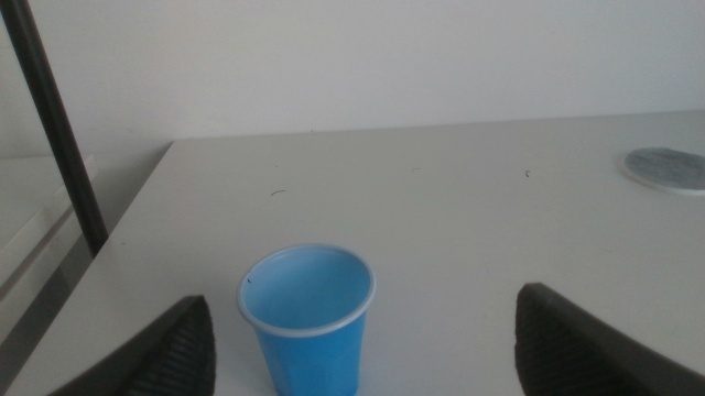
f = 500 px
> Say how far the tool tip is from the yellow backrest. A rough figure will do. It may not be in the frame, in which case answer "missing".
missing
> Is the dark upright pole at <55, 132> on the gripper's right or left side? It may not be in the frame, in which case answer "missing".
left
